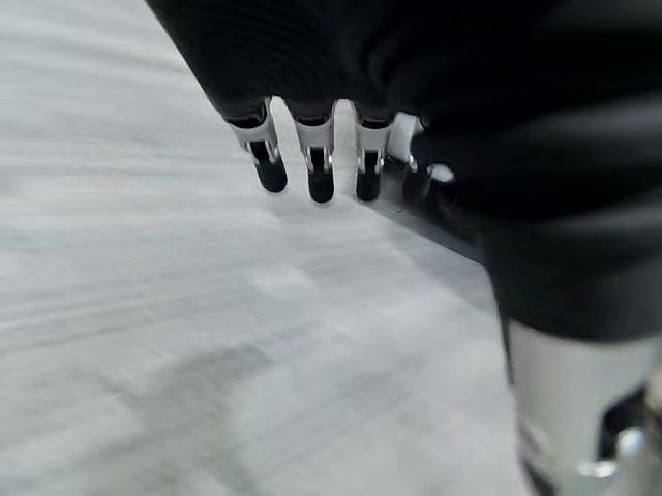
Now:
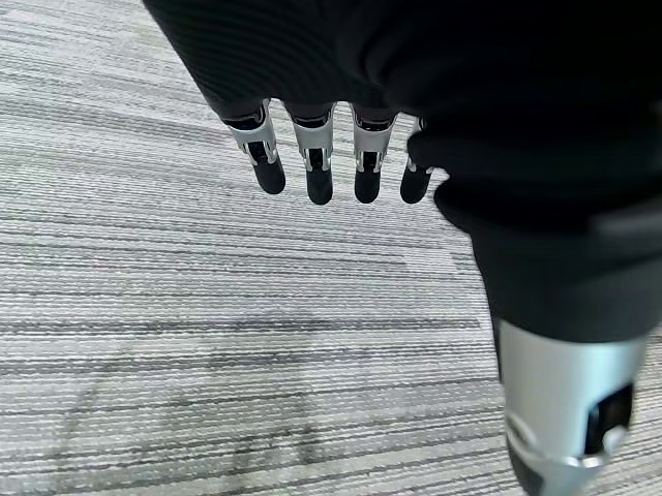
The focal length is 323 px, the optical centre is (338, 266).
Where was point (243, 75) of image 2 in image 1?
on the gripper
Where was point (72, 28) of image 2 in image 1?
out of view
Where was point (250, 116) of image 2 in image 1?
on the gripper
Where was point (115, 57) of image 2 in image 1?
out of view
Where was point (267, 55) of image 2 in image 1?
on the gripper
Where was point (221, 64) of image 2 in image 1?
on the gripper
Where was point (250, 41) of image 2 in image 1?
on the gripper
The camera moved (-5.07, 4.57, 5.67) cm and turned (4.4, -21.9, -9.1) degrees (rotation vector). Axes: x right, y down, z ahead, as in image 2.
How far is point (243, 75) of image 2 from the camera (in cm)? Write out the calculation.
Match in image 1: it moves with the camera, so can't triangulate
Estimated depth ≈ 8.1 cm
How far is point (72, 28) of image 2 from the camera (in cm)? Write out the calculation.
Match in image 1: out of view, so can't triangulate
Estimated depth ≈ 48.4 cm
